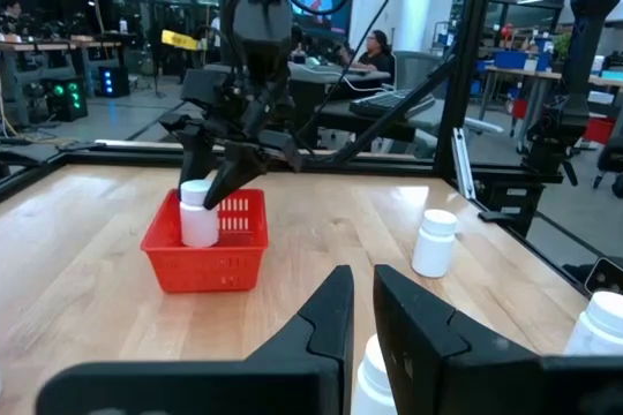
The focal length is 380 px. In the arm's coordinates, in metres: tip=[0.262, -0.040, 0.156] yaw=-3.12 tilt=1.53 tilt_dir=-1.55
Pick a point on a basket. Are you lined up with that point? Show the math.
Basket: pixel (211, 253)
Where the gripper would land if it went straight down: below the picture
Gap right in the picture ~ -0.105 m
Gap up in the picture ~ 0.207 m
Picture right, in the arm's axes = (cos(yaw), sin(yaw)) = (cos(-3.12), sin(-3.12)) = (-1.000, -0.022)
Picture up, in the arm's axes = (-sin(yaw), cos(yaw)) = (0.022, -1.000)
Move = gap right * picture right + gap up * picture up = -0.105 * (-1.000, -0.022) + 0.207 * (0.022, -1.000) = (0.110, -0.205) m
New position = tip + move = (0.262, -0.040) + (0.110, -0.205) = (0.372, -0.245) m
Distance to move = sqrt(0.110**2 + (-0.205)**2) = 0.233 m
Lined up (within 0.02 m)? 0.233 >= 0.02, so no
